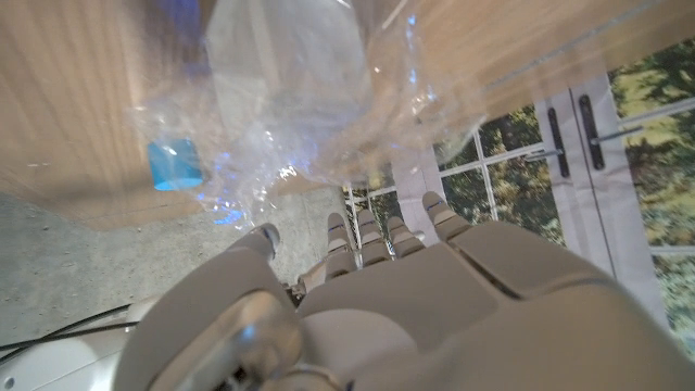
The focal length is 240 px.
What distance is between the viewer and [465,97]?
1.064 ft

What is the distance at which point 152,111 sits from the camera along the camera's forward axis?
0.546 ft

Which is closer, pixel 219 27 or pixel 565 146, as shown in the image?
pixel 219 27

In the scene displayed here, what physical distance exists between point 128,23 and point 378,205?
79.0cm

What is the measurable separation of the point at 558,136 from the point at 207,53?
0.591m

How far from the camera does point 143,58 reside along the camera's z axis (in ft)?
0.398

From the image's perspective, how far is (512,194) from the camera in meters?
0.534

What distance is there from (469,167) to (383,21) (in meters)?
0.539

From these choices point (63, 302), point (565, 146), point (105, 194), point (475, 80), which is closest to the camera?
point (475, 80)

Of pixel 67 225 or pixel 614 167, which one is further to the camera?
pixel 67 225

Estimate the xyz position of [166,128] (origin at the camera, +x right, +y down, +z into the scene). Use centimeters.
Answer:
(-14.1, -5.4, 19.5)

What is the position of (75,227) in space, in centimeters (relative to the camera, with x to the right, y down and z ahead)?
(-62.7, 5.7, 56.8)

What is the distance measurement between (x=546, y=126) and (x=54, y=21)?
641 millimetres

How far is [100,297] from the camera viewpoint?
58.6cm

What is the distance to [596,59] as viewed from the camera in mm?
322

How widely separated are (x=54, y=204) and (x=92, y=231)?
37.8 cm

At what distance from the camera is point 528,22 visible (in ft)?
0.609

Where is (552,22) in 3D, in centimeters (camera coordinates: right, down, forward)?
(17.1, -13.4, 19.7)

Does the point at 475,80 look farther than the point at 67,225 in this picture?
No

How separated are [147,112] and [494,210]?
2.093 feet

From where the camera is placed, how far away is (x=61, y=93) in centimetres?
13.0

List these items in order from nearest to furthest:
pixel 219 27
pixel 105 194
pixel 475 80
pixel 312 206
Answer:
1. pixel 219 27
2. pixel 475 80
3. pixel 105 194
4. pixel 312 206

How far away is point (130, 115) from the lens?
0.540 ft
